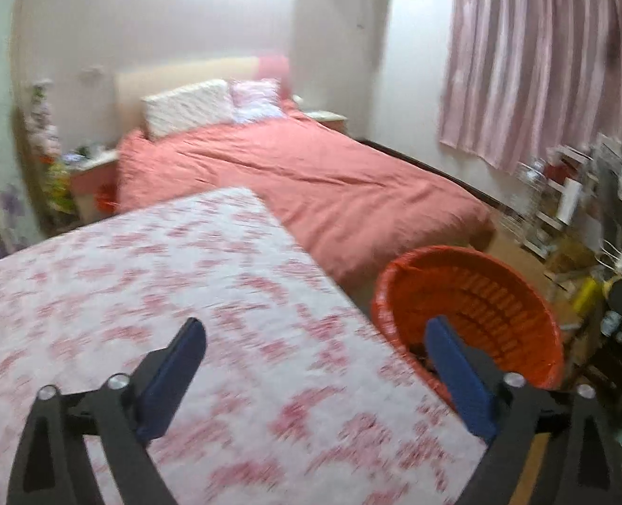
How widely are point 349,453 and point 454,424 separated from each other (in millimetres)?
93

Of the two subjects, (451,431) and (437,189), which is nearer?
(451,431)

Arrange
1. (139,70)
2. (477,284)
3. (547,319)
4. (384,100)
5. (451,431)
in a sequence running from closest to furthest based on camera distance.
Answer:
1. (451,431)
2. (547,319)
3. (477,284)
4. (139,70)
5. (384,100)

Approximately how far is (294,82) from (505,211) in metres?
2.180

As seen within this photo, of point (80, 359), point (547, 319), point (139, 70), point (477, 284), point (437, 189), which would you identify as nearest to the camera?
point (80, 359)

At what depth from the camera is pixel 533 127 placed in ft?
5.000

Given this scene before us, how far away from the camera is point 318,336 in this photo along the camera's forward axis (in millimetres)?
269

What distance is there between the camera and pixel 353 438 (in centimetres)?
18.8

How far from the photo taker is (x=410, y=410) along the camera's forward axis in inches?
8.11

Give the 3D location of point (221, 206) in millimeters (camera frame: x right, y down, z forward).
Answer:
(-151, -76, 465)

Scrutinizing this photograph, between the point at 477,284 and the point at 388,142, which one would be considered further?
the point at 388,142

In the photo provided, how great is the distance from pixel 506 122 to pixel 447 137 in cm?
61.7

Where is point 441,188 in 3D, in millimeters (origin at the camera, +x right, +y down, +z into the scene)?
(577, -283, 1169)

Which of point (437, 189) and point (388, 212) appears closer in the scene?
point (388, 212)

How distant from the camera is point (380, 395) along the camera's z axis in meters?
0.218

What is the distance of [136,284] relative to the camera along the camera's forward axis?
12.05 inches

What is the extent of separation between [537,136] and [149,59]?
2.917m

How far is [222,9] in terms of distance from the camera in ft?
5.186

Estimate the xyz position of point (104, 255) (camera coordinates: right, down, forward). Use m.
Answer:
(-0.302, 0.006, 0.345)

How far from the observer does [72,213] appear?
5.177ft

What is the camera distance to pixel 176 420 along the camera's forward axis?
0.615ft

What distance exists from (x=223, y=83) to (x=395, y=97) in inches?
68.35

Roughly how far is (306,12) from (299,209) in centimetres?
222.4
